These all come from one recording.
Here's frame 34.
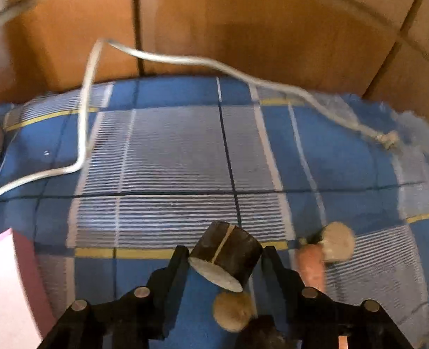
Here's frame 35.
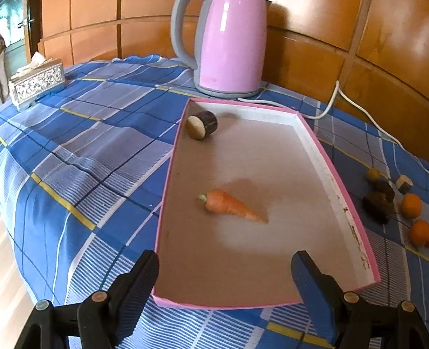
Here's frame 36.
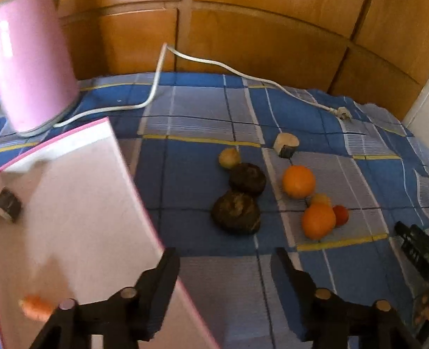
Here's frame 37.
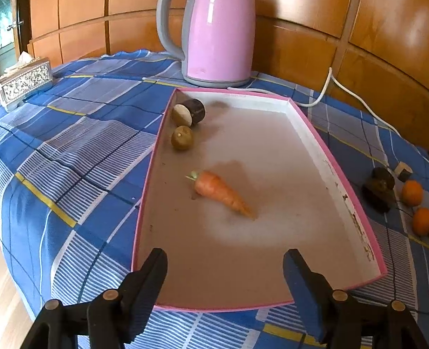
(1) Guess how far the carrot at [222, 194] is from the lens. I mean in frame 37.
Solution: around 187 mm
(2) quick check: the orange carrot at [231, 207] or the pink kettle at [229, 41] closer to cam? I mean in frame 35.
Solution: the orange carrot
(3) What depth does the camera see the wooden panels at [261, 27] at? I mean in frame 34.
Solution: around 229 mm
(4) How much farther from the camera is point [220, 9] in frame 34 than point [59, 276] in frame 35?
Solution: 41 mm
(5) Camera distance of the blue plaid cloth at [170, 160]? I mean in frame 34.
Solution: around 187 mm
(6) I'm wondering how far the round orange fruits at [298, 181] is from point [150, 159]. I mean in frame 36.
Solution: around 179 mm
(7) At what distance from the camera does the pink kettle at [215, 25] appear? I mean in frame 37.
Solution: around 322 mm
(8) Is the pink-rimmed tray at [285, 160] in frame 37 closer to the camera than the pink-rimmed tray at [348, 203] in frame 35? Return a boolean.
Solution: false
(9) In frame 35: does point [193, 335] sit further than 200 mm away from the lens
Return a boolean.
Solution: false
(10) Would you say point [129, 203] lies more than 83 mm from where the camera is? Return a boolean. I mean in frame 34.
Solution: true
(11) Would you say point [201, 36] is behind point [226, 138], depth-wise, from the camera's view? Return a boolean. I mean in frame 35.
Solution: true
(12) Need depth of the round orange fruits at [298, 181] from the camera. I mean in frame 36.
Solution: around 233 mm
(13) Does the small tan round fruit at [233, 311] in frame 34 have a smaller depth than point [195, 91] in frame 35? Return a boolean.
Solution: true
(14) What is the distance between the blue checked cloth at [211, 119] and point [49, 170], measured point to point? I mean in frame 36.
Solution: around 249 mm
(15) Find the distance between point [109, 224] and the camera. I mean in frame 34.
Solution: around 147 mm
